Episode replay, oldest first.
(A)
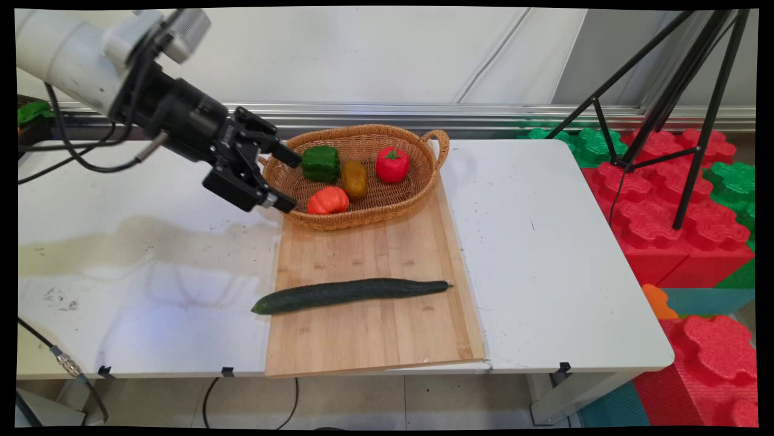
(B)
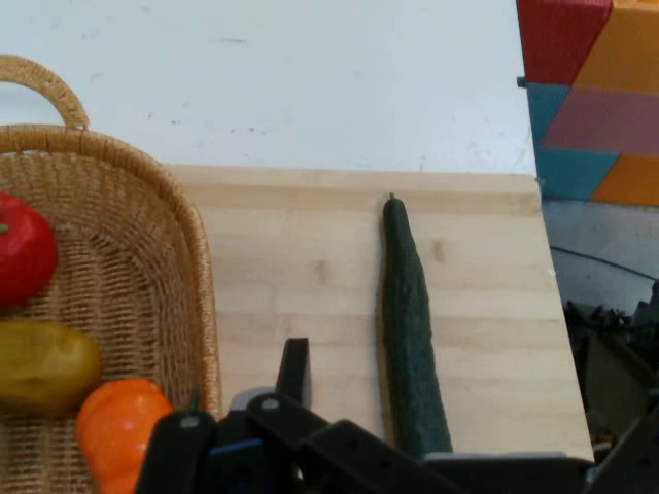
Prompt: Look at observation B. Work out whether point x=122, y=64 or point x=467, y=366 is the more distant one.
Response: I think point x=122, y=64.

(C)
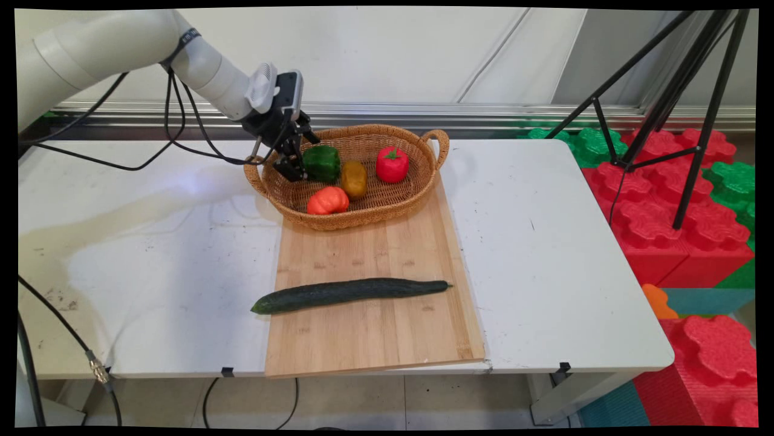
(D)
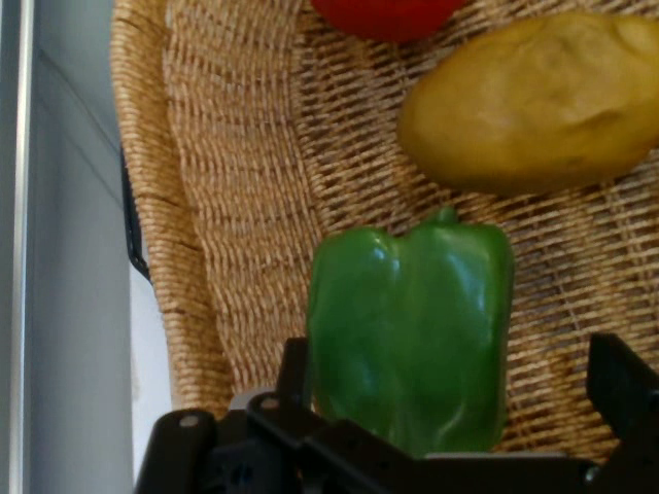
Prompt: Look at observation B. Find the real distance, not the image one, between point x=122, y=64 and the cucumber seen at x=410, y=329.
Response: It's about 39.1 cm.

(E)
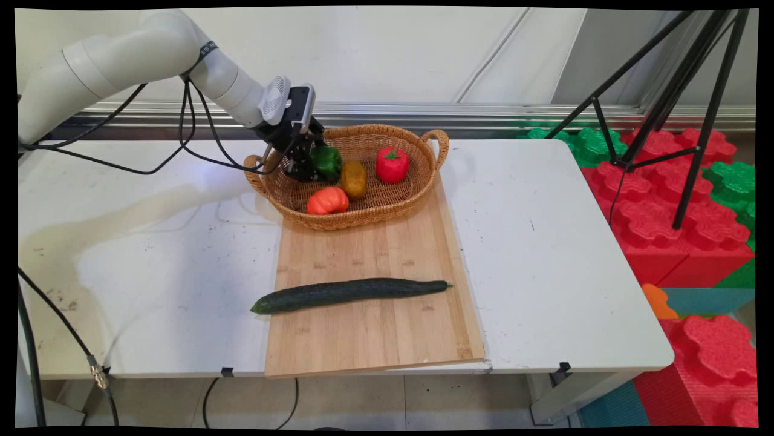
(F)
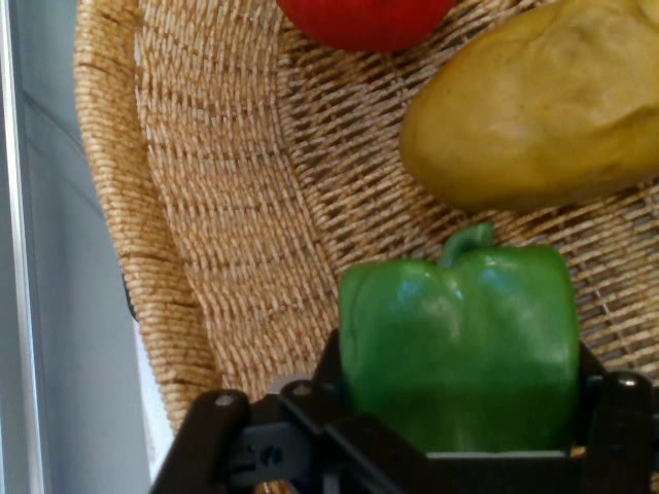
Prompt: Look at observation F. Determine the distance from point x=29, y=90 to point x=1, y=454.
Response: Around 32.5 cm.

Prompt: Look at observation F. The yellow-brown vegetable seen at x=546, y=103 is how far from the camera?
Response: I'd say 16.5 cm.

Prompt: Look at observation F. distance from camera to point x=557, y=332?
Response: About 14.5 cm.

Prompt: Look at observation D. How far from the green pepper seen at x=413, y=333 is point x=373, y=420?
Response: I'd say 3.0 cm.

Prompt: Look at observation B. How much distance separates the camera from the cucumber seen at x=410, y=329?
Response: Its depth is about 44.7 cm.

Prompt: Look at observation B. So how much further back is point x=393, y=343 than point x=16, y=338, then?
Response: Approximately 6.5 cm.

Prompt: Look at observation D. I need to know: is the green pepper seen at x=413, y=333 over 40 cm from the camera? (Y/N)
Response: N.

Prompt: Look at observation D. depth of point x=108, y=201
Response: About 61.4 cm from the camera.

